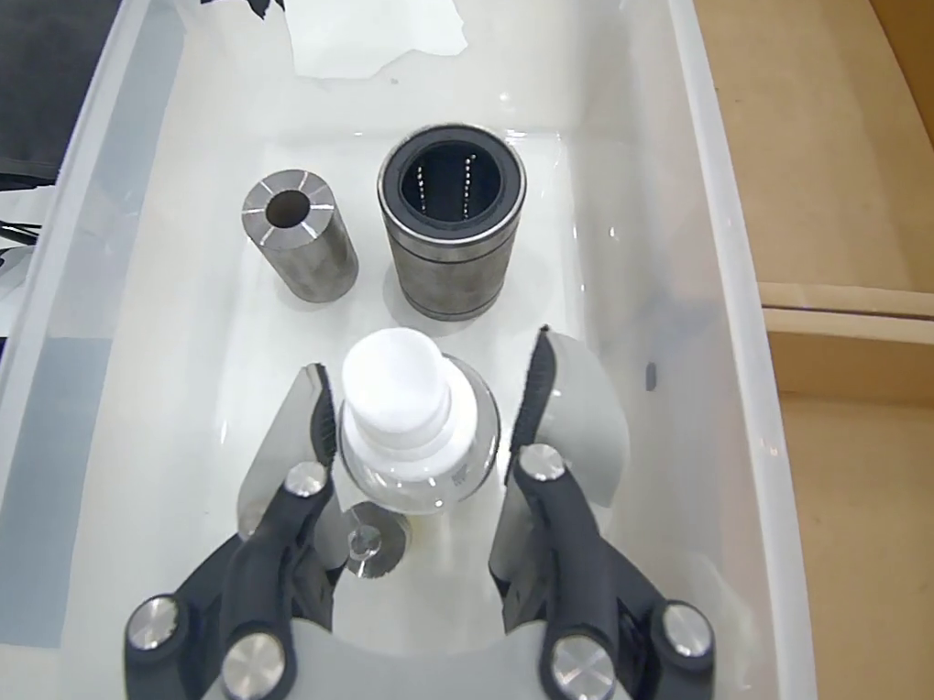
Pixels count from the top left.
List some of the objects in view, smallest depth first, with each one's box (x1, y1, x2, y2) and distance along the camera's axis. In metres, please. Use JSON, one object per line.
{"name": "small round metal part", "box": [662, 602, 713, 659], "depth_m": 0.066}
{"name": "small round metal part", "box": [126, 595, 179, 651], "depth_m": 0.067}
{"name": "small round metal part", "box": [284, 461, 327, 498], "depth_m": 0.088}
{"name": "metal cylinder", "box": [378, 125, 526, 321], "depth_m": 0.182}
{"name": "metal cylinder", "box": [242, 170, 358, 303], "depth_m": 0.183}

